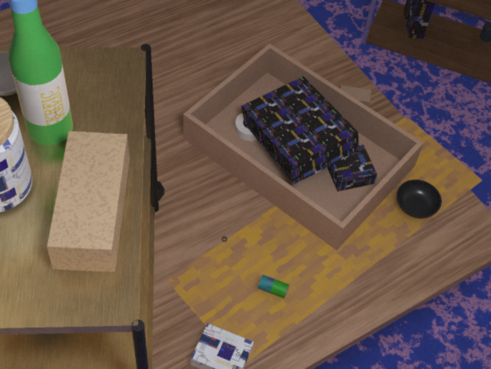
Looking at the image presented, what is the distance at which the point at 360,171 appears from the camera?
1.54 m

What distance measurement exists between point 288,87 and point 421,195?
1.090 feet

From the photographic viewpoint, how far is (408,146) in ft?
5.12

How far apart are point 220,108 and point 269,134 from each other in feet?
0.56

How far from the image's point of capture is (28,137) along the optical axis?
106.1 centimetres

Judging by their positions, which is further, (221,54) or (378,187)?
(221,54)

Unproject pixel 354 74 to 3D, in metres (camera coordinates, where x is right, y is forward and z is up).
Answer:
(0.232, 1.736, 0.234)

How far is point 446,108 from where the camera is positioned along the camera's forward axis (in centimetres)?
288.6

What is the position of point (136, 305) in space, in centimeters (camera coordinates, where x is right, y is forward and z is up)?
(-12.4, 93.1, -13.9)

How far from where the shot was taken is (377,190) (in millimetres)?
1470

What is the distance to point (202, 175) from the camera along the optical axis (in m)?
1.56

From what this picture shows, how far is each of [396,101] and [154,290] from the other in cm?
170.2

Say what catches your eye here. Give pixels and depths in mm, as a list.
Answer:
- bottle [38, 76]: 952 mm
- box [300, 129]: 1509 mm

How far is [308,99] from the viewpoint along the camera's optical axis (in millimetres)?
1559

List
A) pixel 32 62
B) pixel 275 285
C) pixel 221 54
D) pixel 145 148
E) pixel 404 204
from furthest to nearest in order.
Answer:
pixel 221 54 → pixel 404 204 → pixel 275 285 → pixel 145 148 → pixel 32 62

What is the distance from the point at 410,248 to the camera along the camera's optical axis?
1.49 metres

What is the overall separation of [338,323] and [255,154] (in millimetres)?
382

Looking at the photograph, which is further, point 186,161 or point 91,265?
point 186,161
